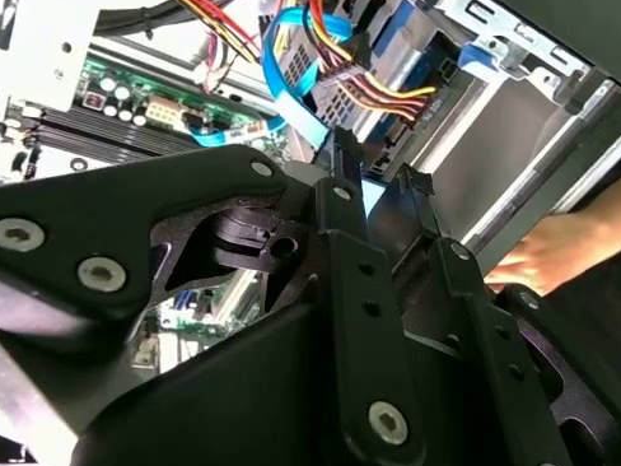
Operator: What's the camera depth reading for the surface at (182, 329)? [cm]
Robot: 50.8
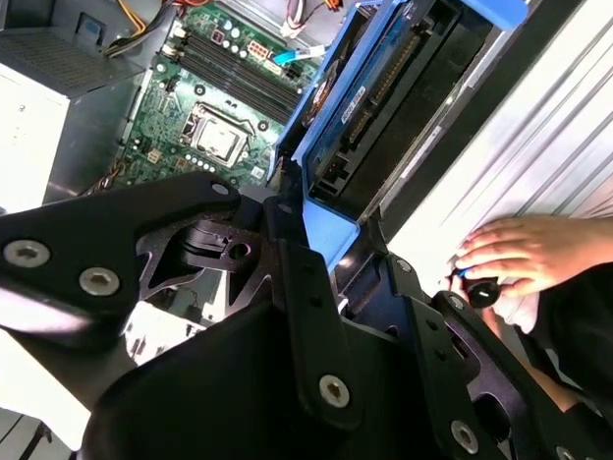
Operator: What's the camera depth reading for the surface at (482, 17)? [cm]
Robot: 11.1
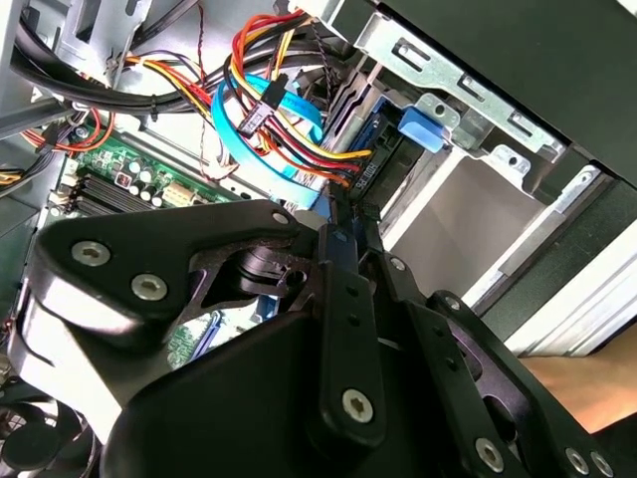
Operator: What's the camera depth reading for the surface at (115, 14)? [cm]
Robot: 21.4
